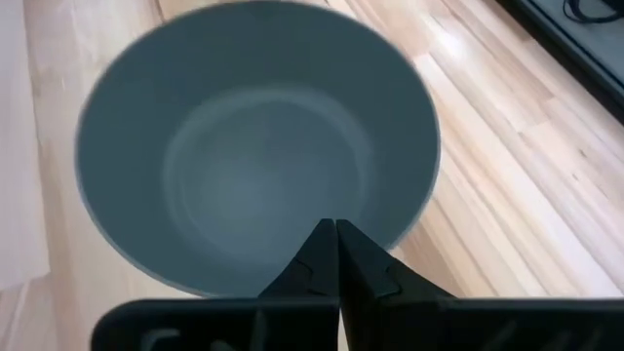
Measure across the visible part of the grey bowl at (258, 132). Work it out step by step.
Physical size ~ 16.4 cm
Opposite edges: (86, 203), (421, 83)
Size in pixels = sqrt((421 - 86)**2 + (203 - 83)**2) = 356 px
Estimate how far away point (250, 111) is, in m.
0.20
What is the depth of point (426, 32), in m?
0.37
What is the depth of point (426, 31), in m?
0.37
